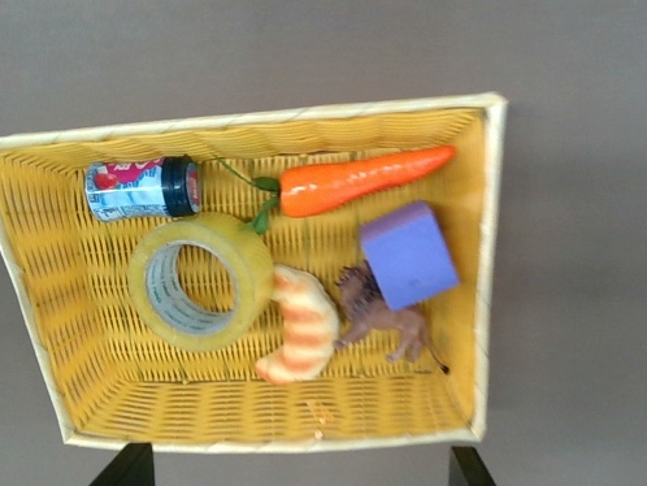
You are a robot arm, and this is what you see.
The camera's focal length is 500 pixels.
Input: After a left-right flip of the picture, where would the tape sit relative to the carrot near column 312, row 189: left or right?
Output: Right
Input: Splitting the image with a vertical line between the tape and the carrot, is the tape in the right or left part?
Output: Left
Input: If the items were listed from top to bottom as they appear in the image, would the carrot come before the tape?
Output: Yes
